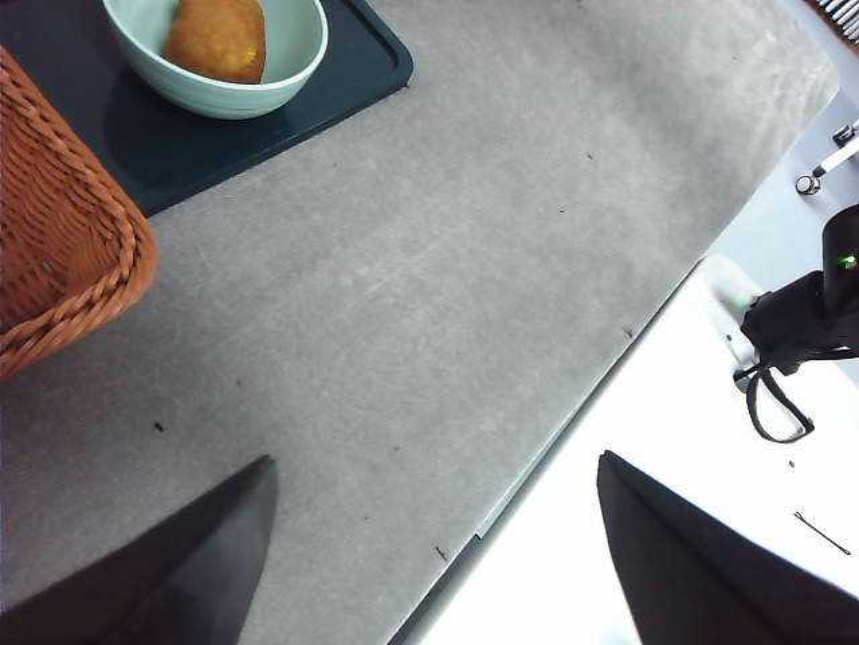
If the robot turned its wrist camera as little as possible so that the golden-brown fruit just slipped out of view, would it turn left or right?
Right.
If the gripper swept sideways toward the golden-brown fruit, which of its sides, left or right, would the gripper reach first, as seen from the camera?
Right.
